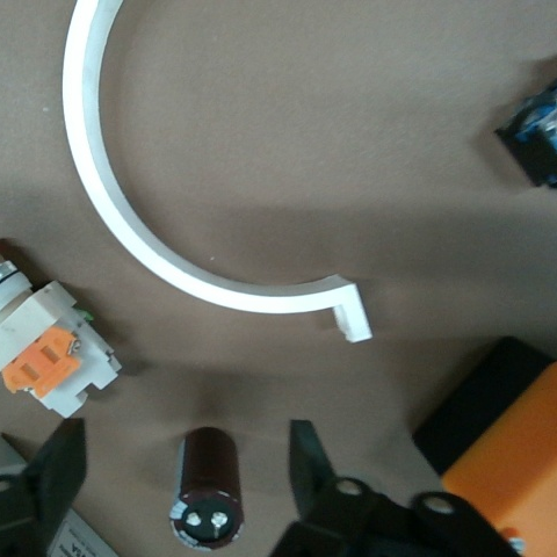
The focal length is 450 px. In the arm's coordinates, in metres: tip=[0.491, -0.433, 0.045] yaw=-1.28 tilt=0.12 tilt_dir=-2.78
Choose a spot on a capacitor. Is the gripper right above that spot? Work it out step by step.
Capacitor: pixel (210, 486)
Where the gripper would land: (192, 390)
Error right in the image ≈ 0.009 m
Error up in the image ≈ -0.023 m
Image right, in the arm's axes = (cos(yaw), sin(yaw)) = (cos(-1.28), sin(-1.28)) = (0.287, -0.958)
Image up, in the arm's axes = (-sin(yaw), cos(yaw)) = (0.958, 0.287)
Move = error right × image right + error up × image up = 0.009 × (0.287, -0.958) + (-0.023) × (0.958, 0.287) = (-0.019, -0.015) m
Goal = tip + move = (0.491, -0.433) + (-0.019, -0.015) = (0.472, -0.448) m
Distance to move = √((-0.019)² + (-0.015)²) = 0.024 m
Lined up (within 0.02 m)? 0.024 ≥ 0.02, so no
